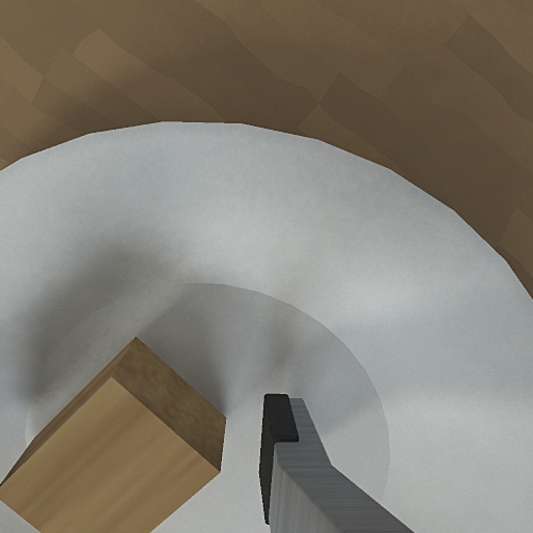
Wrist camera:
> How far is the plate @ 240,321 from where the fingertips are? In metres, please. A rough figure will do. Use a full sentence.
The plate @ 240,321 lies roughly 0.04 m from the fingertips.
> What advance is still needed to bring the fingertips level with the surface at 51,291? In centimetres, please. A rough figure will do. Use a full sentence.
The axial distance from the jaws to the surface at 51,291 is 1 cm.
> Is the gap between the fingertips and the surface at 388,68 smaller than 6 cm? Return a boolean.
False
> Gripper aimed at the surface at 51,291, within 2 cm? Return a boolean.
False
